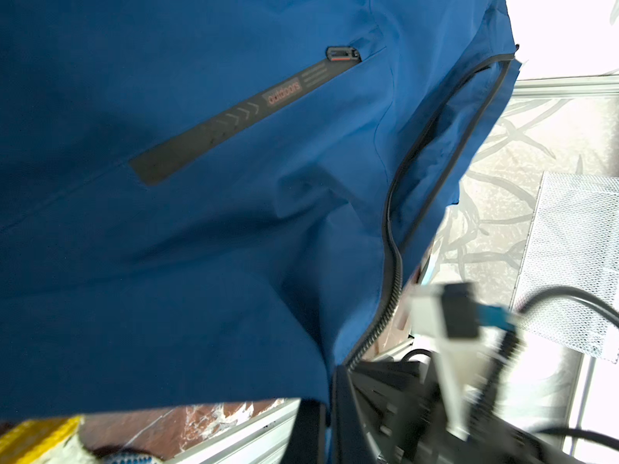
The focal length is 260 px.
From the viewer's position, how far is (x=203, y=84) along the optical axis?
124 mm

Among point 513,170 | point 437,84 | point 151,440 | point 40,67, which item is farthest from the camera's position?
point 513,170

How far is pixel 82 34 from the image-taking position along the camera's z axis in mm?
95

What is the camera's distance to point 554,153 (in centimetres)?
64.0

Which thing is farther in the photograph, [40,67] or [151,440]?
[151,440]

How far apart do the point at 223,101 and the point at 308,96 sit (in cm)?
5.8

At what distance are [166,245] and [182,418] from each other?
5.03 inches

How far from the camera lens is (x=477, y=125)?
253 mm

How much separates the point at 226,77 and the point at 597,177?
830 millimetres

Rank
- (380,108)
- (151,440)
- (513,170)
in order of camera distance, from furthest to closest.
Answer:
1. (513,170)
2. (380,108)
3. (151,440)

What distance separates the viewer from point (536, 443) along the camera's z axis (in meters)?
0.17

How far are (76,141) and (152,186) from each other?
27mm

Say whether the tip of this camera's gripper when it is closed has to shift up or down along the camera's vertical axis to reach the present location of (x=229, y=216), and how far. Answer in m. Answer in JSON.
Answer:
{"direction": "up", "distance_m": 0.058}

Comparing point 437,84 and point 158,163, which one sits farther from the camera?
point 437,84

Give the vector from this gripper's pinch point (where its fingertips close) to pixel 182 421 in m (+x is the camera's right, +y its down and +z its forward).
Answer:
(-0.091, 0.069, 0.089)

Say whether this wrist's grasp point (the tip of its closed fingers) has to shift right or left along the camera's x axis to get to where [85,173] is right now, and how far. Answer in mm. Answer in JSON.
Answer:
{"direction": "left", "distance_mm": 88}

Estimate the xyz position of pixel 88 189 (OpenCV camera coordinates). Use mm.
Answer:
(-82, -15, 104)

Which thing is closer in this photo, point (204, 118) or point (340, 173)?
point (204, 118)

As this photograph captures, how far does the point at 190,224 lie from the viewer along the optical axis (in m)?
0.13

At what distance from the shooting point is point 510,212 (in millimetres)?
672

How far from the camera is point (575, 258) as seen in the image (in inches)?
22.38

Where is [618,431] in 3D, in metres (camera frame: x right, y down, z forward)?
(0.648, 0.391, 0.494)

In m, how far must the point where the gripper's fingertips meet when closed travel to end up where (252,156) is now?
0.11

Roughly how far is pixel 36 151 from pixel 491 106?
0.34m

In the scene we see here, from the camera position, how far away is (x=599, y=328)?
51.2 cm

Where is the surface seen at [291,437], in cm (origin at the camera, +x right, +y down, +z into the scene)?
(-0.4, 4.7, 6.4)

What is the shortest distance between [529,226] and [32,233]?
861 mm
